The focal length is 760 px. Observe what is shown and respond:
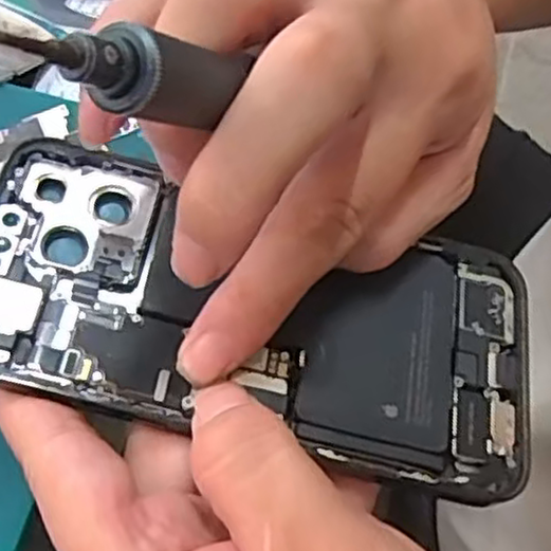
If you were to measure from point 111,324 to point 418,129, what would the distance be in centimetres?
9.5

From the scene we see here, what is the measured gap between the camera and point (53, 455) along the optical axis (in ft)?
0.577

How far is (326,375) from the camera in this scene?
21.0 cm

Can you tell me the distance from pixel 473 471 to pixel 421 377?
28 mm

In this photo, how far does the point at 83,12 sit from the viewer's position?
33.8 cm

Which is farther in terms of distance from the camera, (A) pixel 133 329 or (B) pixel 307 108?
(A) pixel 133 329

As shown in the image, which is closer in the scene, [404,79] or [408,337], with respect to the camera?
[404,79]

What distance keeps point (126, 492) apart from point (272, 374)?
5.5cm

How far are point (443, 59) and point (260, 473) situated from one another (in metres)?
0.111

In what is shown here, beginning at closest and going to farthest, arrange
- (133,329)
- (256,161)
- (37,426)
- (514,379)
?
(256,161)
(37,426)
(133,329)
(514,379)

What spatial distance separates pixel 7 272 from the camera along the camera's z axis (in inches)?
8.07

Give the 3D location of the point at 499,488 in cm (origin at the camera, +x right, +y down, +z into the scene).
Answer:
(5.9, 5.6, 20.9)

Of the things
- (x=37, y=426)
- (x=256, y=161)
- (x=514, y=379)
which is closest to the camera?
(x=256, y=161)

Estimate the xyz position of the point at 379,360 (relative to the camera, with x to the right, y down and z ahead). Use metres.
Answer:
(0.028, 0.024, 0.217)

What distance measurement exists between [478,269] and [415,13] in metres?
0.084

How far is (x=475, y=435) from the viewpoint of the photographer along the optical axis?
0.215m

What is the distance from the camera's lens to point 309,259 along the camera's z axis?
0.638 ft

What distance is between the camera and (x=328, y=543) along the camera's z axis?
153 millimetres

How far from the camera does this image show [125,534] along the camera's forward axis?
162 millimetres

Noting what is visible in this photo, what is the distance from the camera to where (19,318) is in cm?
19.8

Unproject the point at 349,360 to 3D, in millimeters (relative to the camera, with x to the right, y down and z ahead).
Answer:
(20, 23, 214)

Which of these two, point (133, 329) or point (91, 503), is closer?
point (91, 503)

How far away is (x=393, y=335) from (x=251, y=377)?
4.4cm
